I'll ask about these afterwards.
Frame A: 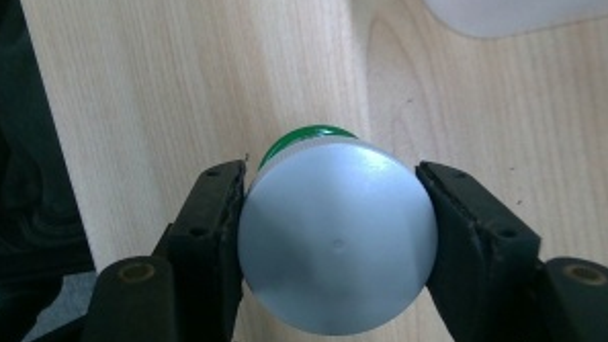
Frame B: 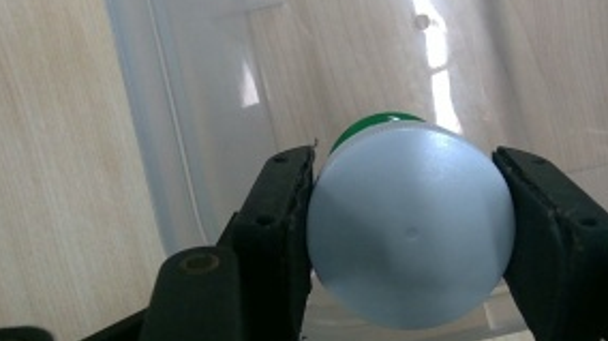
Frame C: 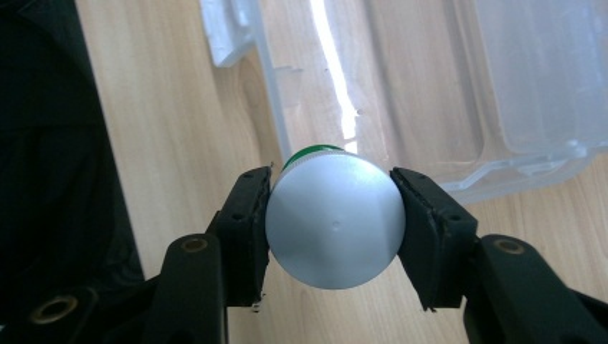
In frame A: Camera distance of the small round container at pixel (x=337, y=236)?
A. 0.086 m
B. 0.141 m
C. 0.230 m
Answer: A.
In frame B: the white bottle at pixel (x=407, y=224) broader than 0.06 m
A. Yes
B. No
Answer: B.
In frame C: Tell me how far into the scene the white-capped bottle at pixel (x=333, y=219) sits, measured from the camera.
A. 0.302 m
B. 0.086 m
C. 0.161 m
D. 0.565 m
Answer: B.
